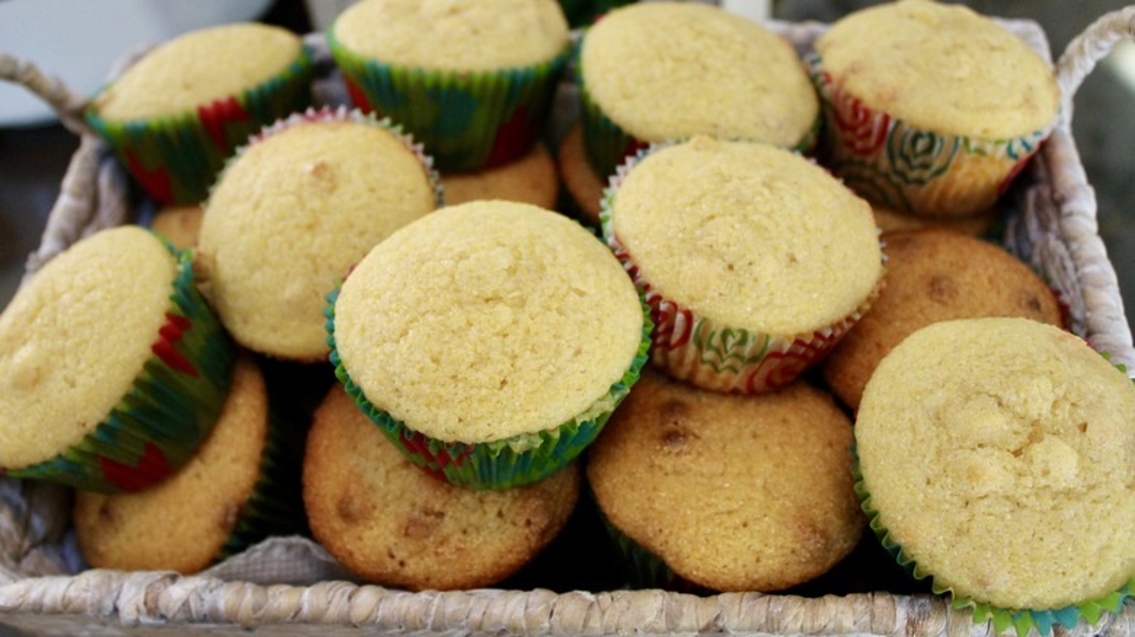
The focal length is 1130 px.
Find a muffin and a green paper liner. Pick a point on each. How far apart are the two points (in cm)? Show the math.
Muffin: pixel (488, 341), depth ≈ 24.2 cm
Green paper liner: pixel (494, 454), depth ≈ 24.5 cm
Offset across the image ≈ 2.5 cm
Depth offset = 24.5 - 24.2 = 0.3 cm
Distance = √(offset across the image² + depth offset²) = √(2.5² + 0.3²) = 2.5 cm
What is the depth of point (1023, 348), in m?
0.24
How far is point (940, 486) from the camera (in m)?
0.23
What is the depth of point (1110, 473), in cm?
22.8
